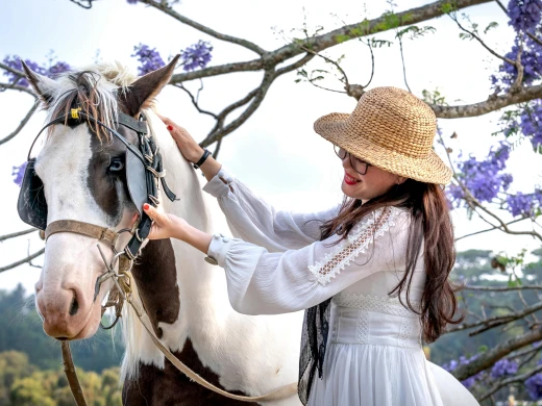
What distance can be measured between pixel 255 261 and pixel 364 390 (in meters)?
0.45

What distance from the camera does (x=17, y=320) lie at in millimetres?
2389

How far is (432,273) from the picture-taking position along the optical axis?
7.04ft

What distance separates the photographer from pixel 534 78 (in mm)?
4173

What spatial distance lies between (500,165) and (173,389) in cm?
304

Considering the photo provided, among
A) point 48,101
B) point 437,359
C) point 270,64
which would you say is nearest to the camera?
point 48,101

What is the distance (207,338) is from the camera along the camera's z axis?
2.55 metres

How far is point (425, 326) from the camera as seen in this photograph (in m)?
2.22

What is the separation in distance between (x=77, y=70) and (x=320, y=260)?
989 mm

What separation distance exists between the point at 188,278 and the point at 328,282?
0.66m

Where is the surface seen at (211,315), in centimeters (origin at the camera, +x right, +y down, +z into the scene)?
(-20, 37, 256)

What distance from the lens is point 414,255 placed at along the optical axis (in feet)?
6.91

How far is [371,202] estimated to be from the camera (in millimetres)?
2200

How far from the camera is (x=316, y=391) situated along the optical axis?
2.25 metres

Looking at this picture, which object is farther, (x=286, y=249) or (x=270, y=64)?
(x=270, y=64)

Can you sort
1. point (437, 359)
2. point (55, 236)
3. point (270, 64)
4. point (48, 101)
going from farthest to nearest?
point (437, 359) > point (270, 64) > point (48, 101) > point (55, 236)

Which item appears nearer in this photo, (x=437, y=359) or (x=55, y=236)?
(x=55, y=236)

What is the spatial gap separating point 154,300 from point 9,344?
56862mm

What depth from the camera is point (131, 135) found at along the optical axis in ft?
7.38

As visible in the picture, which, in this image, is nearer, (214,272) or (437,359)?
(214,272)

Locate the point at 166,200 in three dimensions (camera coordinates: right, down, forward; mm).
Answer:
(-331, -8, 2456)

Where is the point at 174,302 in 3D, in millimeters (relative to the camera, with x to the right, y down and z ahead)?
(-314, 324, 2539)

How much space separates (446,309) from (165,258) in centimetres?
89
